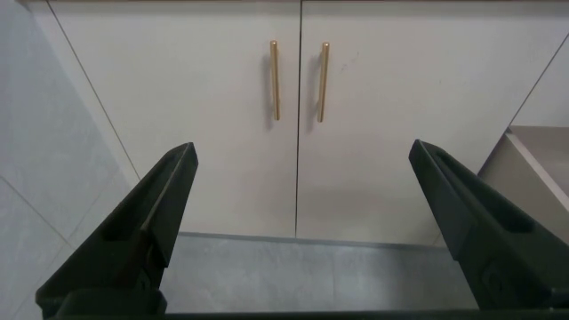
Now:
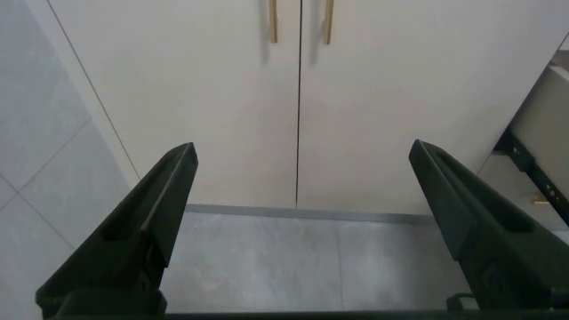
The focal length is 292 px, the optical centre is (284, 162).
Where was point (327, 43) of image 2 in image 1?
[321, 118]
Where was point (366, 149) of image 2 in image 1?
[356, 193]
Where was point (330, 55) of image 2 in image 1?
[323, 125]
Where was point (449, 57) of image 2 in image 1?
[424, 127]
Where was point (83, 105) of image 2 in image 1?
[112, 157]
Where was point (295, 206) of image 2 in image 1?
[294, 235]
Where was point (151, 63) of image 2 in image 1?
[173, 128]
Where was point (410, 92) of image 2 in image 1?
[392, 152]
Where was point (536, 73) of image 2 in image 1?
[497, 139]
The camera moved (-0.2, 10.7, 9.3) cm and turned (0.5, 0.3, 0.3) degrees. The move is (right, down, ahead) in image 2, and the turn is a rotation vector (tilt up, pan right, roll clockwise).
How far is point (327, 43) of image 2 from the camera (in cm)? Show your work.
Same point in image 1: (321, 118)
Lens distortion: small
With the camera's turn undone = (321, 118) rotated by (-0.5, -0.3, -0.3) degrees = (319, 120)
Disparity in y = 120 - 43 = 77 px
Pixels from centre = 120 - 162 = -42 px
Depth = (focal length × move down - pixels from centre × move ahead) / disparity = (292 × 10.7 - (-42) × 9.3) / 77 = (3124.4 - (-390.6)) / 77 = 3515 / 77 = 45.6 cm
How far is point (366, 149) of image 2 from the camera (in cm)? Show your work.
Same point in image 1: (356, 193)
Lens distortion: small
With the camera's turn undone = (356, 193) rotated by (-0.5, -0.3, -0.3) degrees = (355, 195)
Disparity in y = 195 - 149 = 46 px
Pixels from centre = 195 - 162 = 33 px
Depth = (focal length × move down - pixels from centre × move ahead) / disparity = (292 × 10.7 - 33 × 9.3) / 46 = (3124.4 - 306.9) / 46 = 2817.5 / 46 = 61.2 cm
